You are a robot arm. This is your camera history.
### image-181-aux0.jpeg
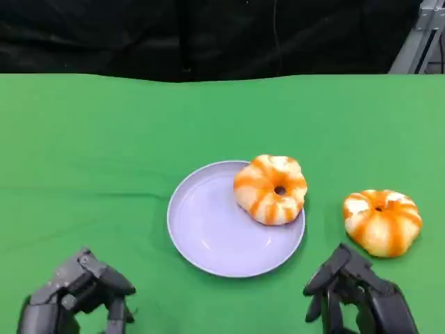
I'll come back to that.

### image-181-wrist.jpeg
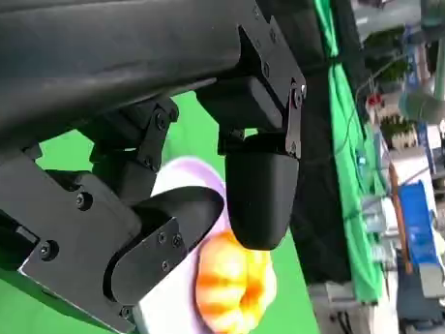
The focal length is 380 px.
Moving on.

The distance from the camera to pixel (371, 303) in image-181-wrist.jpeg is 40.9 inches.
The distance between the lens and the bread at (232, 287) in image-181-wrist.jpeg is 14.3 inches.
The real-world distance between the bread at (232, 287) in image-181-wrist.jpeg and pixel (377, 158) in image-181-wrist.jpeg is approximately 48.2 inches.
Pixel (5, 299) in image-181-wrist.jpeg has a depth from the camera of 8.5 inches.
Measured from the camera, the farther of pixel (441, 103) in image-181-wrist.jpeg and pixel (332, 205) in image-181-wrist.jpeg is pixel (441, 103) in image-181-wrist.jpeg.
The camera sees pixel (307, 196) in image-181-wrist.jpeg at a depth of 40.0 inches.
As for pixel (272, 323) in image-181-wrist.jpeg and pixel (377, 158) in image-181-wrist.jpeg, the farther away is pixel (377, 158) in image-181-wrist.jpeg.
